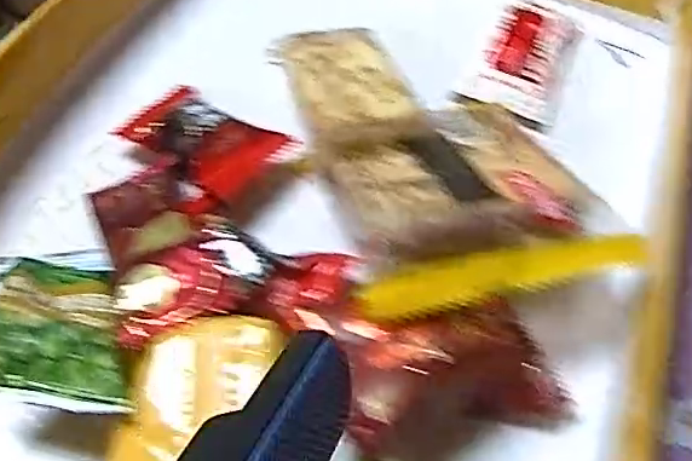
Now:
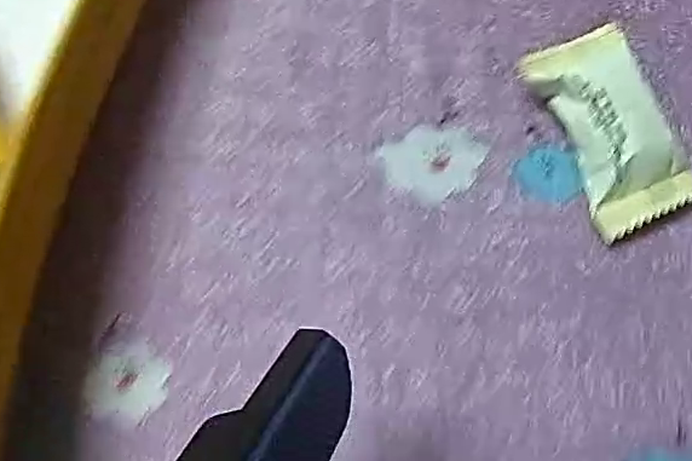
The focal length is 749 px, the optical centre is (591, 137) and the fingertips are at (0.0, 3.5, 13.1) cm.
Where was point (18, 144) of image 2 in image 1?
[662, 252]
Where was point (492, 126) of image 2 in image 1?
out of view
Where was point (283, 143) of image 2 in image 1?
out of view
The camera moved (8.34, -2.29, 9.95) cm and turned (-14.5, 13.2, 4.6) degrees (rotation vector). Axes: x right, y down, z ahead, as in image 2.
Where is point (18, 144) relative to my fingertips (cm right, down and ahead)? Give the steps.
In image 1: (662, 252)
Lens distortion: too large to triangulate
Estimated depth ≈ 11.2 cm
Right of the camera ≈ -11.0 cm
Down from the camera ≈ 0.1 cm
From the fingertips = (right, down, depth) - fingertips = (-11.0, 0.1, 11.2) - (0.0, 3.5, 13.1) = (-11.0, -3.4, -1.9) cm
Would the fingertips close on that exact spot? no
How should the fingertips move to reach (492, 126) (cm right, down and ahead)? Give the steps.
In image 1: out of view, so can't triangulate
Estimated depth ≈ 20.3 cm
Right of the camera = (x - centre x) × depth / focal length = (492 - 591) × 20.3 / 749 = -2.7 cm
Down from the camera = (y - centre y) × depth / focal length = (126 - 137) × 20.3 / 749 = -0.3 cm
From the fingertips = (right, down, depth) - fingertips = (-2.7, -0.3, 20.3) - (0.0, 3.5, 13.1) = (-2.7, -3.8, 7.2) cm
Would the fingertips close on that exact spot? no
